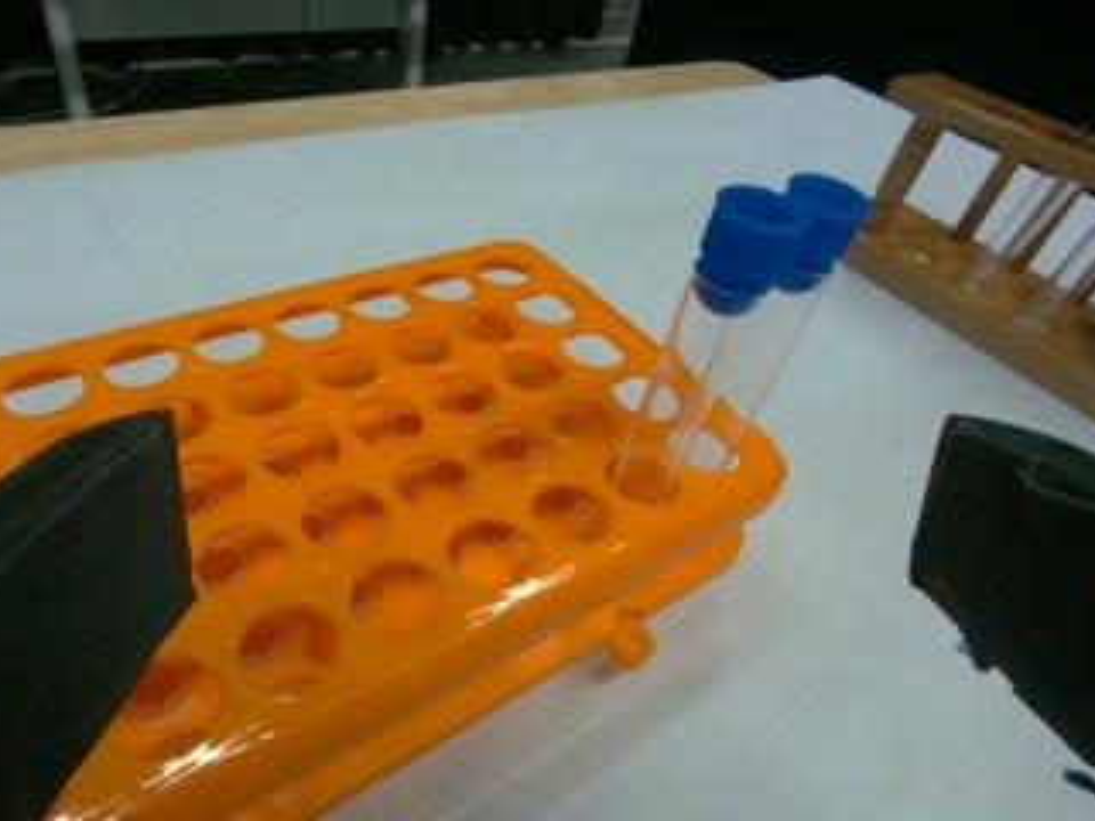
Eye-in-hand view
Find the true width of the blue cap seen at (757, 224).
0.015 meters.

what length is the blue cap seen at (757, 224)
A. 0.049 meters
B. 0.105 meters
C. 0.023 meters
C. 0.023 meters

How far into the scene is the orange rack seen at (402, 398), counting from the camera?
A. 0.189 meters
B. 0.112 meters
A. 0.189 meters

